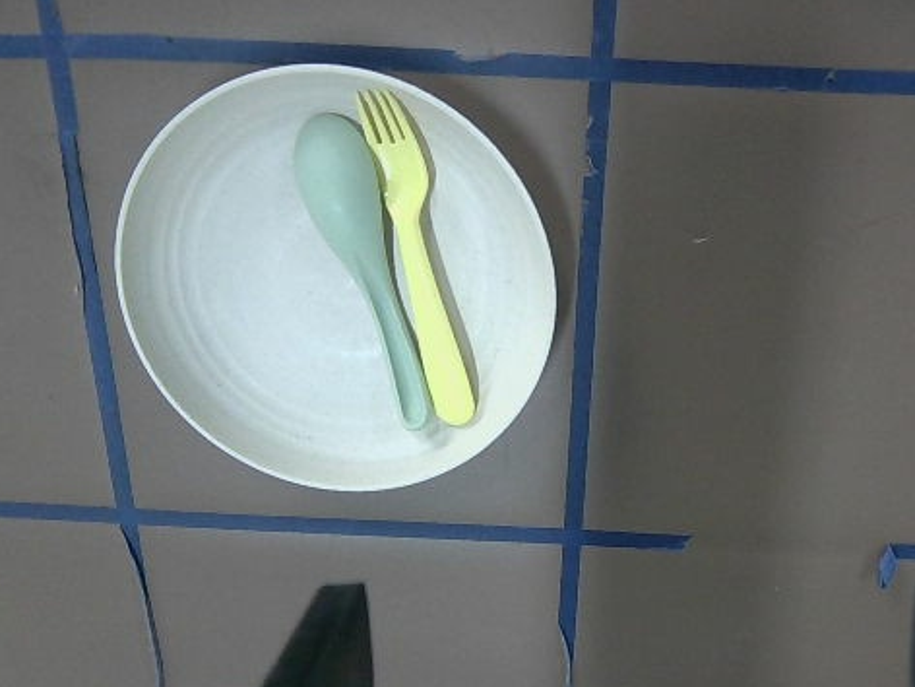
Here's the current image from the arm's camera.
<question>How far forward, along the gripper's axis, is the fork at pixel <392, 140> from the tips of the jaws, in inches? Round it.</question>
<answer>10 inches</answer>
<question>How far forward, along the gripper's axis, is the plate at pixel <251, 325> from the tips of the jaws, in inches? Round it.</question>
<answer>11 inches</answer>
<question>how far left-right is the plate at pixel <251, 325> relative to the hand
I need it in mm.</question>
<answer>175 millimetres to the left</answer>
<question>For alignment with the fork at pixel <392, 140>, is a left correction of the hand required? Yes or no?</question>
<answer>yes</answer>
